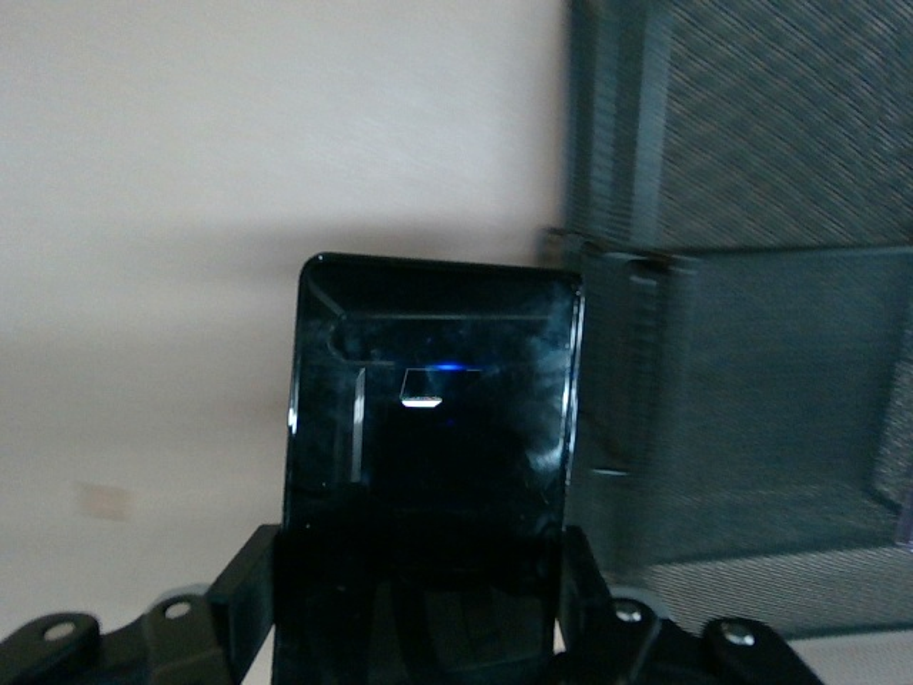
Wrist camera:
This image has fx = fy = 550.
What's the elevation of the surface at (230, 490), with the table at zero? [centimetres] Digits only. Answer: 0.0
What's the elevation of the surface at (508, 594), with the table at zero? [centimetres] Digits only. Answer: 20.9
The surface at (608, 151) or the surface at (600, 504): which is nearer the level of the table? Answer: surface at (608, 151)
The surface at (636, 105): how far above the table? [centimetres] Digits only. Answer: 10.8
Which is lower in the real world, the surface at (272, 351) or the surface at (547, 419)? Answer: surface at (272, 351)
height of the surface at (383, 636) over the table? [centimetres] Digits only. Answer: 20.8
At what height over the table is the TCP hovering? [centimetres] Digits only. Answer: 18.5
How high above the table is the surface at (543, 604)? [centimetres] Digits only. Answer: 21.0
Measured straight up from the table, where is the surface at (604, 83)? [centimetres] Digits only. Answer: 8.6
